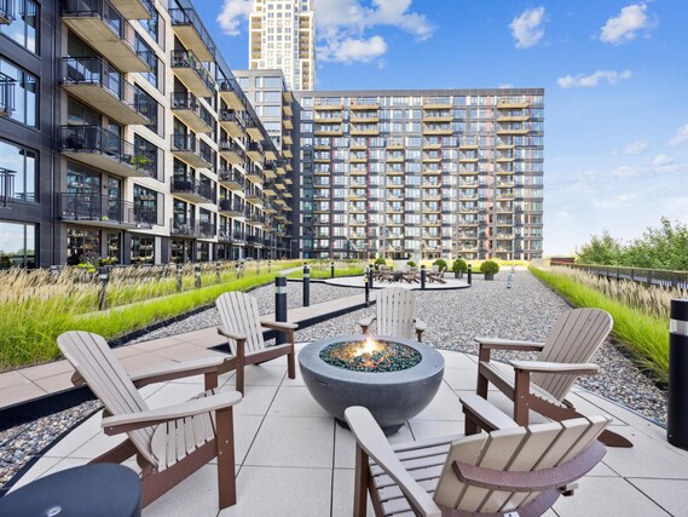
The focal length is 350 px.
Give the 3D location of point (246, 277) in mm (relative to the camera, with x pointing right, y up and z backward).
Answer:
(-4515, -885, -15781)

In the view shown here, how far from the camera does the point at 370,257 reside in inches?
2452

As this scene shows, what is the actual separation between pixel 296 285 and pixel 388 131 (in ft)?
178

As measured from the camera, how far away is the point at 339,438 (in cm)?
286

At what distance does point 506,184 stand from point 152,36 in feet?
187

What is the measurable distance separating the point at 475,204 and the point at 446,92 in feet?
68.7

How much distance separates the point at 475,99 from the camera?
208ft

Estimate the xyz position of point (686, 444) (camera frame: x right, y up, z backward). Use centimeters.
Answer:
(270, -147, -288)

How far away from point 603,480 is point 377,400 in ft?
5.25

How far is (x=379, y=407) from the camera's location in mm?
2598

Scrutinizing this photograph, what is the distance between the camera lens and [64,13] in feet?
44.4

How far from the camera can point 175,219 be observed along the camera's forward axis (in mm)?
23238

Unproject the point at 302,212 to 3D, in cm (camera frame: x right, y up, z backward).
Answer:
(-776, 855, -6446)

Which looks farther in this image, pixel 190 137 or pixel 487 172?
pixel 487 172

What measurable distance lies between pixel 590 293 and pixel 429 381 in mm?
9430

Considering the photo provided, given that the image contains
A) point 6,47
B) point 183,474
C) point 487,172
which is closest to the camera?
point 183,474

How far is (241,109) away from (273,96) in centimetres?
2300

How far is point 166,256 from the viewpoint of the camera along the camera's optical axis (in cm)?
2209

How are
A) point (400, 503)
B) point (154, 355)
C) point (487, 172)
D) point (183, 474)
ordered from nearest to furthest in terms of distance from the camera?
point (400, 503), point (183, 474), point (154, 355), point (487, 172)

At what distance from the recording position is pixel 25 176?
12.6 meters

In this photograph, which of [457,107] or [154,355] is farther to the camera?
[457,107]

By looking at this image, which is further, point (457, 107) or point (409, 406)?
point (457, 107)

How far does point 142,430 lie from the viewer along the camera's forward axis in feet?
6.80
